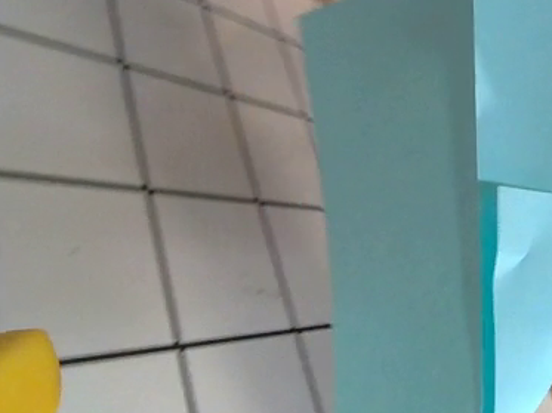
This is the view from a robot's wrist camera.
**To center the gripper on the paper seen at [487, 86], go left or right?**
right

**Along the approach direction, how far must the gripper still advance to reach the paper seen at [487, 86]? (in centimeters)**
14.0

